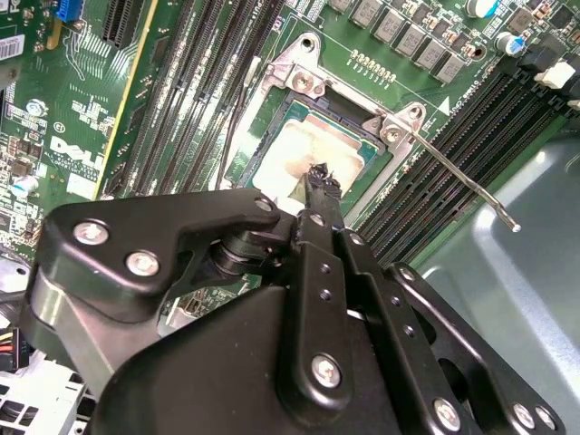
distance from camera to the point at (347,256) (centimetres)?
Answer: Approximately 11.5 centimetres
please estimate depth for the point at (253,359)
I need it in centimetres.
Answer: Approximately 6.6 centimetres
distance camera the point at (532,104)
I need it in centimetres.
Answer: Approximately 15.3 centimetres
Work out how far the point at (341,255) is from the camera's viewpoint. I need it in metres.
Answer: Approximately 0.118 metres
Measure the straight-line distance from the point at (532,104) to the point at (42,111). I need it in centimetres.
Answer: Approximately 21.7 centimetres
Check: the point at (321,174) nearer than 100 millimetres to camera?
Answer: No
